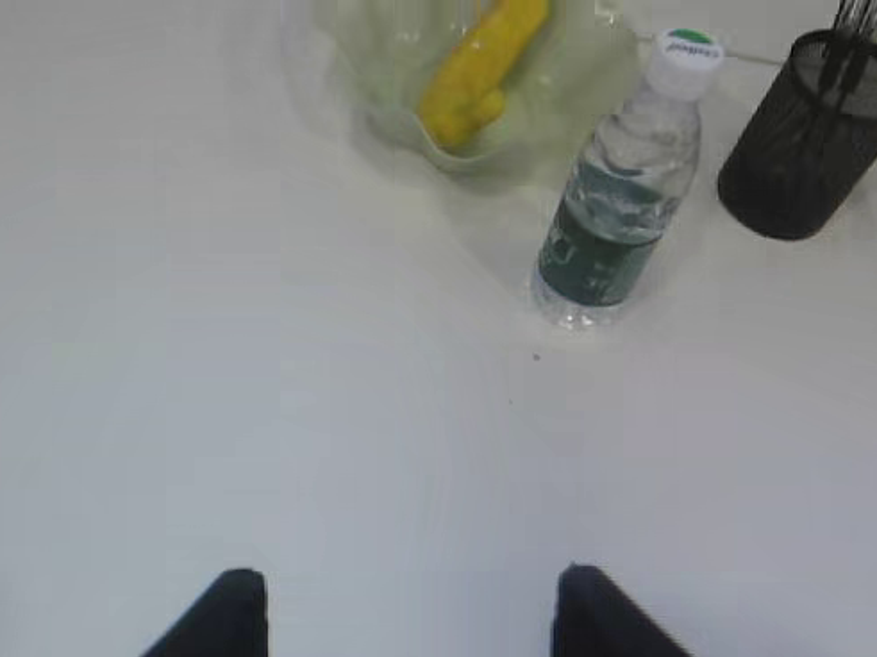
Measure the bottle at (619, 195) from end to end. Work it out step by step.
Real size ≈ 17.6 cm
Endpoints: (551, 318), (709, 38)
Size in the image = sqrt((709 - 551)^2 + (318 - 38)^2) = 322 px
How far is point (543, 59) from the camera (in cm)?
63.4
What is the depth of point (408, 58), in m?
0.632
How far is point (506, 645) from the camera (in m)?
0.425
